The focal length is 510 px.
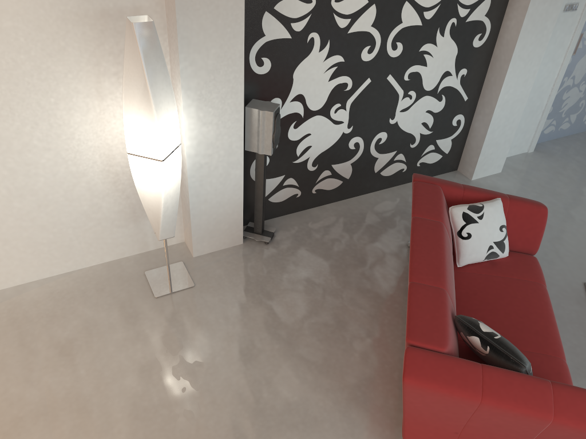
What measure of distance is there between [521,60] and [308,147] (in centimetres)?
198

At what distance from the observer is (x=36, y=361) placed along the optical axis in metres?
2.97

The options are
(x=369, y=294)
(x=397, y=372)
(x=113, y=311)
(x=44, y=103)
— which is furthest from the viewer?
(x=369, y=294)

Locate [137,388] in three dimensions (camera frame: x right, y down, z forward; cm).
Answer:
(-88, 96, 287)

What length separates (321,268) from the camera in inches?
148

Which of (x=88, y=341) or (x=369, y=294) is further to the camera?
(x=369, y=294)

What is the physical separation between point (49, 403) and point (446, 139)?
3786mm

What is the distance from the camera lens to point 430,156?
15.5 ft

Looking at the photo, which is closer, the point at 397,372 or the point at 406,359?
the point at 406,359

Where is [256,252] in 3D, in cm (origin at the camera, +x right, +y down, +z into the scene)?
(-28, 25, 386)

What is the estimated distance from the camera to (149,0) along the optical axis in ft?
9.24

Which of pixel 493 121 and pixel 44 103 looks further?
pixel 493 121

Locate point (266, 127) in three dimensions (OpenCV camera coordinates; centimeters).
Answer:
(-17, -61, 336)

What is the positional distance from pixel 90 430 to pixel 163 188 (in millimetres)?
1357

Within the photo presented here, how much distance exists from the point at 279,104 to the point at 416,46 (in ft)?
4.23

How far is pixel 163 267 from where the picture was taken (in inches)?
144

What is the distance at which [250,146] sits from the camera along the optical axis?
3.49 meters

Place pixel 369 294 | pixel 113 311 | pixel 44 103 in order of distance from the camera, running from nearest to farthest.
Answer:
pixel 44 103
pixel 113 311
pixel 369 294

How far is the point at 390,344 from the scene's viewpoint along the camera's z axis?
10.6ft

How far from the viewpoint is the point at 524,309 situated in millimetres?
3012

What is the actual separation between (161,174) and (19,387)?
143 centimetres

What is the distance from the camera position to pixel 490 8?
4.04 metres

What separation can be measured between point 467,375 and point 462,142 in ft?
10.1
